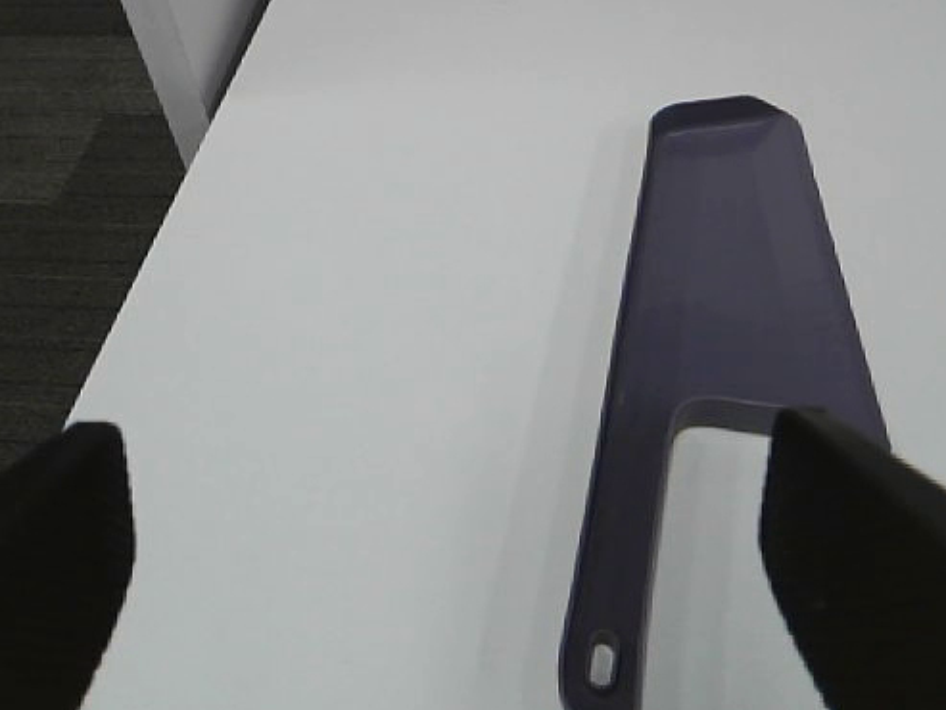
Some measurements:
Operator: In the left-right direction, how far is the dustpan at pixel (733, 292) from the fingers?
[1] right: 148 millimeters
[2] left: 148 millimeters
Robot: 1
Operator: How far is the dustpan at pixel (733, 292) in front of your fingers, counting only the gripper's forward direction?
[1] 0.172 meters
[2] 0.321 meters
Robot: 2
